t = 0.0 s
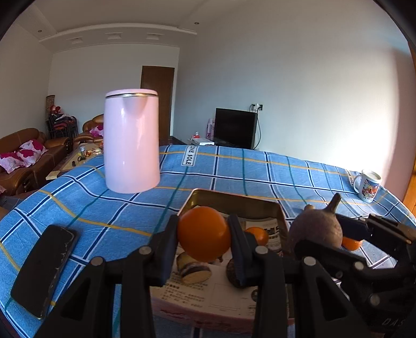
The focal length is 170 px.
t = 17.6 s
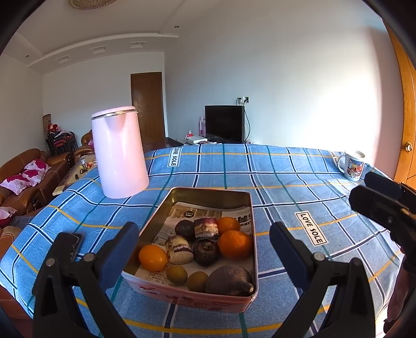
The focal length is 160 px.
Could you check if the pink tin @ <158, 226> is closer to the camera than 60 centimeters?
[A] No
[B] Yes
[B]
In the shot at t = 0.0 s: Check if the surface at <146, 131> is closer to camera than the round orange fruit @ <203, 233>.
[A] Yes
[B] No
[B]
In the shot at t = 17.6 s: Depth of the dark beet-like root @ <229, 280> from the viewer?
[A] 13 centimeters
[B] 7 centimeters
[A]
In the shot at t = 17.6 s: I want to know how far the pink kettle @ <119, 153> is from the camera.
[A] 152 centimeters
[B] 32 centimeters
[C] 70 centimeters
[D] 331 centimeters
[B]
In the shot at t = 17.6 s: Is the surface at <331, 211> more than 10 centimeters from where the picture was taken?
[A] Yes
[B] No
[A]
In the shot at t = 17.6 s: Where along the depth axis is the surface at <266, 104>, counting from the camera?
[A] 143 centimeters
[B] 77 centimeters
[A]
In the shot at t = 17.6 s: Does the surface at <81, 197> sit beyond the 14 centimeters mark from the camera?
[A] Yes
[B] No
[A]
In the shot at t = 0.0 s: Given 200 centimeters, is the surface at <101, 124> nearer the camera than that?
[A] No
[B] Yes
[A]
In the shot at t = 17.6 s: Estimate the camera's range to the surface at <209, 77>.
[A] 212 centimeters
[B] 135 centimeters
[A]
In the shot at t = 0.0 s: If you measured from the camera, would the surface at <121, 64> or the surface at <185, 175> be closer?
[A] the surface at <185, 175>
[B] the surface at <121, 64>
[A]
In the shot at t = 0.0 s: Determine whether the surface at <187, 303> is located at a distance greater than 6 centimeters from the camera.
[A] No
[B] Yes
[B]
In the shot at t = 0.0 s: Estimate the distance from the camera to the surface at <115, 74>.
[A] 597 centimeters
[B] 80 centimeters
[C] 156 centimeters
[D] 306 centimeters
[D]
